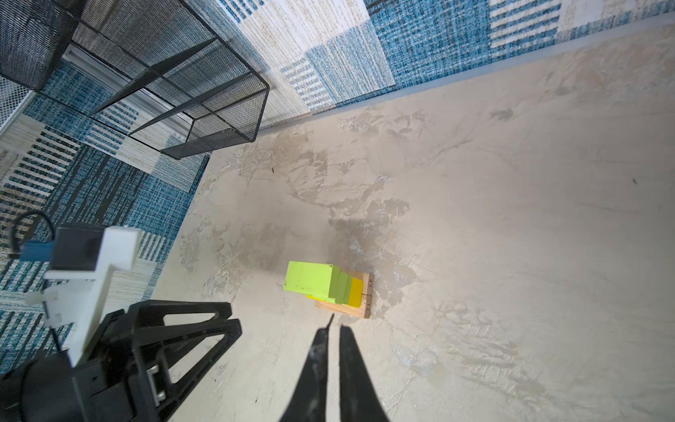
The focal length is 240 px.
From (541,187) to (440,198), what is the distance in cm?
9.6

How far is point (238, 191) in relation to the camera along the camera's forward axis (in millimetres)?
561

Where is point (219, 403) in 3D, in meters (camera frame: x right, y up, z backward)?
(-0.176, -0.281, -0.364)

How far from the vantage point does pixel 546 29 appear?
298 mm

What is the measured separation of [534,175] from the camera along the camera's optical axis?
249 millimetres

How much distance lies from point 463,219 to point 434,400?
6.80 inches

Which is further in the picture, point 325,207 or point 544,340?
point 325,207

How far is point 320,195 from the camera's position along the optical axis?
410 millimetres

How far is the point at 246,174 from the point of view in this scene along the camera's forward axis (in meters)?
0.572

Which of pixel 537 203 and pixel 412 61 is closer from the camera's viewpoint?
pixel 537 203

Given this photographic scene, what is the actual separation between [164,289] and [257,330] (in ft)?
1.192

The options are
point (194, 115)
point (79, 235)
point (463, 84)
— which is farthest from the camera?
point (194, 115)

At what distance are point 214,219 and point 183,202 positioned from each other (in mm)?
252

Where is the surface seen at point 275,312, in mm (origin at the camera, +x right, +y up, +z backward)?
(-91, -152, -370)

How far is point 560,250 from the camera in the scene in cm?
21.6

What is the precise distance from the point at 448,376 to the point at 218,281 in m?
0.423

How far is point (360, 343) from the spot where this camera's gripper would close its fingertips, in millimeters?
215

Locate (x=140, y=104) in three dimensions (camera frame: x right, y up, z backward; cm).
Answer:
(-52.7, 26.3, -64.7)

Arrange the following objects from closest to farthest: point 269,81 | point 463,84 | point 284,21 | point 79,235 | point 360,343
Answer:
point 79,235 → point 360,343 → point 463,84 → point 284,21 → point 269,81

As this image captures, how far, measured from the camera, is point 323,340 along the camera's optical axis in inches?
3.44

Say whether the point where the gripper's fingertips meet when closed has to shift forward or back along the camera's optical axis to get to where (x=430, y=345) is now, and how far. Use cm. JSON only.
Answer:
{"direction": "forward", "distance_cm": 14.9}

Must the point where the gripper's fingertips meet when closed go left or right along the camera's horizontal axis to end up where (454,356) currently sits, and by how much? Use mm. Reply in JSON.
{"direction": "right", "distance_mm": 118}

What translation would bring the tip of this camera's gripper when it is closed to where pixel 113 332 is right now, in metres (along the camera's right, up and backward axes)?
(-0.169, -0.040, -0.089)

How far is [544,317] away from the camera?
0.207m

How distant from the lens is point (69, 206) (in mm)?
549

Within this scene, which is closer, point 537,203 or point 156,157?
point 537,203

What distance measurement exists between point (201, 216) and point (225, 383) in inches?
15.15
